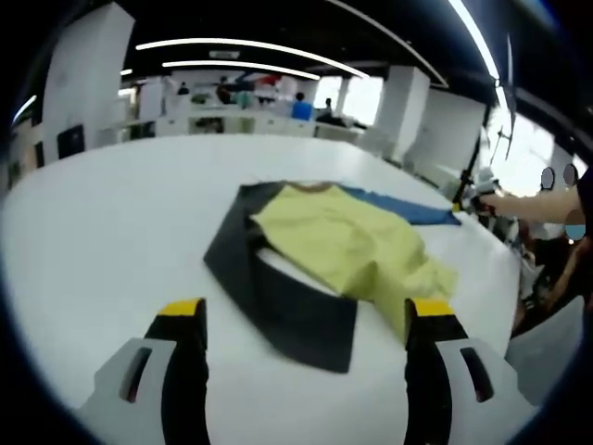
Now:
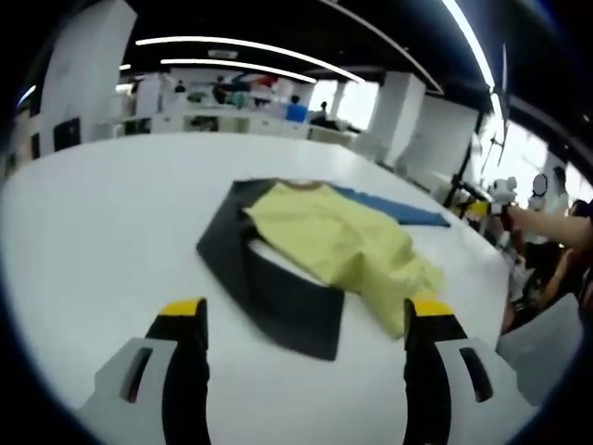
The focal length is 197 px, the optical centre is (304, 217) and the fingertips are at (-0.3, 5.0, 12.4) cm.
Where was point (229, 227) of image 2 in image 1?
[236, 235]
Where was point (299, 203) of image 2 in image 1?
[308, 206]
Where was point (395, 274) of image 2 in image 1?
[408, 281]
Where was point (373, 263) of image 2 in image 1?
[387, 271]
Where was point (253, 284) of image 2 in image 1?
[261, 294]
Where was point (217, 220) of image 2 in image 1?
[224, 228]
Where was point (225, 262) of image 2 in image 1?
[232, 271]
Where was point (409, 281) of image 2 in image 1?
[423, 287]
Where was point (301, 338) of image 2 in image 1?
[313, 351]
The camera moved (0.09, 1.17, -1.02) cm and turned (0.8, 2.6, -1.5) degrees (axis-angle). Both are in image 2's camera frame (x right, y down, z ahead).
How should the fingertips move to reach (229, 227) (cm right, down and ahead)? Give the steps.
In image 1: (236, 235)
Lens distortion: small
With the camera's turn undone = (236, 235) rotated by (-0.8, -2.6, 1.5) degrees = (225, 236)
Disparity in y = 236 - 227 = 9 px, too small to triangulate
Depth ≈ 24.6 cm
Right of the camera ≈ -9.9 cm
Down from the camera ≈ 1.3 cm
Offset = (right, down, depth) - fingertips = (-9.9, 1.3, 24.6) - (-0.3, 5.0, 12.4) = (-9.6, -3.7, 12.2) cm
Would the fingertips close on that exact spot? no
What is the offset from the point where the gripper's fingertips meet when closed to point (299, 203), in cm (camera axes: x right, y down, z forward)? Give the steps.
In image 1: (308, 206)
Lens distortion: small
With the camera's turn undone = (308, 206) rotated by (-0.8, -2.6, 1.5) degrees = (299, 209)
Disparity in y = 209 - 203 = 6 px, too small to triangulate
Depth ≈ 37.3 cm
Right of the camera = (x - centre x) * depth / focal length = (299 - 304) * 37.3 / 197 = -0.9 cm
Down from the camera = (y - centre y) * depth / focal length = (203 - 217) * 37.3 / 197 = -2.7 cm
Offset = (right, down, depth) - fingertips = (-0.9, -2.7, 37.3) - (-0.3, 5.0, 12.4) = (-0.6, -7.7, 24.9) cm
Would the fingertips close on that exact spot? no
